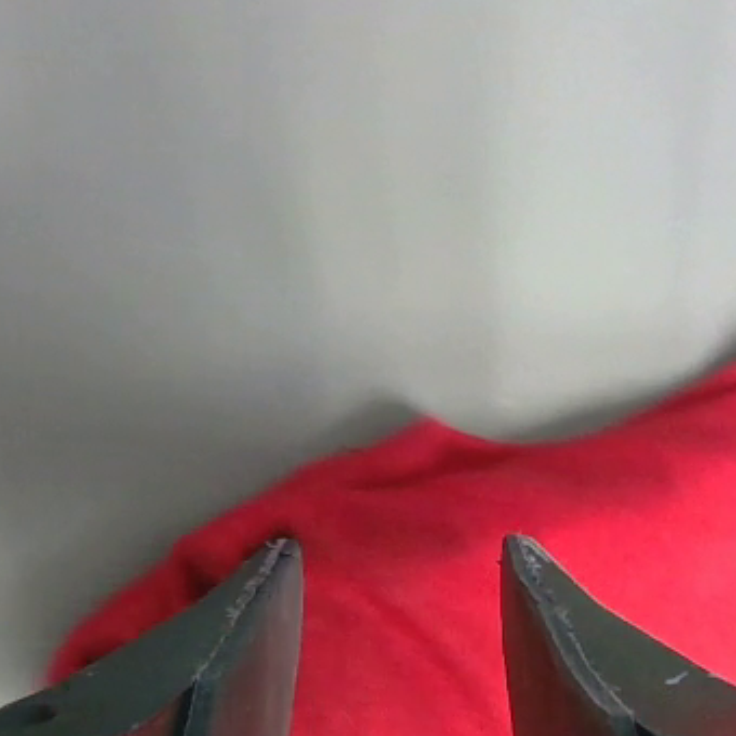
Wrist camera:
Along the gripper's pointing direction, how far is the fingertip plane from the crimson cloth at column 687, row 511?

Approximately 4.4 centimetres.

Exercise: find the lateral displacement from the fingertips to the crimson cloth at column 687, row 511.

Approximately 7.3 centimetres to the right.

